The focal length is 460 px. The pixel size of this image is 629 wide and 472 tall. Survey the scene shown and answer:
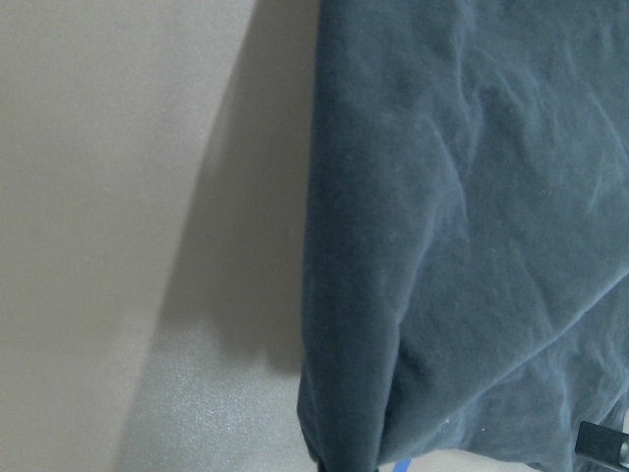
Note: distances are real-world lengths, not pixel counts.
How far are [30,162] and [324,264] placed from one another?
96 mm

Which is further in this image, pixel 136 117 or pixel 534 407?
pixel 534 407

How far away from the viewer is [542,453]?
282mm

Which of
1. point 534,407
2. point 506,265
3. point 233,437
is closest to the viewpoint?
point 233,437

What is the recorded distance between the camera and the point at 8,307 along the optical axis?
0.135m

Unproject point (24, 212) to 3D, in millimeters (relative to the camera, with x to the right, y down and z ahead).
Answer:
(-84, -7, 132)

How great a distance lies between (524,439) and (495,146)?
0.579 ft

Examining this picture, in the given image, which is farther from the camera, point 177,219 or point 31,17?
point 177,219

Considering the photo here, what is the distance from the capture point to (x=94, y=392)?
0.499ft

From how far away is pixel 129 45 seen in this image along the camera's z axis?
0.136 meters

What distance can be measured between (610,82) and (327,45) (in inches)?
6.82

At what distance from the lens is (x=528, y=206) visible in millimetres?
222

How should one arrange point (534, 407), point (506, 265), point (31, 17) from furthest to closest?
1. point (534, 407)
2. point (506, 265)
3. point (31, 17)

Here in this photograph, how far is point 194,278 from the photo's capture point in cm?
16.0

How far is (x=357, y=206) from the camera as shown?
16.2 cm

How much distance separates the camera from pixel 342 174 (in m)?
0.163

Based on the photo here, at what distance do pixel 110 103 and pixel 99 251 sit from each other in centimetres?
4.5

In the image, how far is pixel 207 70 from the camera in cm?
14.8

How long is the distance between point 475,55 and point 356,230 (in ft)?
0.310

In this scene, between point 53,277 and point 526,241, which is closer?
point 53,277

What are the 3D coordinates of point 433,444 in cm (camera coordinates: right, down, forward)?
(5.8, 10.0, 22.2)

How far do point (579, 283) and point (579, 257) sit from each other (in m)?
0.014

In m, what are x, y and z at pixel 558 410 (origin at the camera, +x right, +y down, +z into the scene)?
(0.146, 0.103, 0.273)
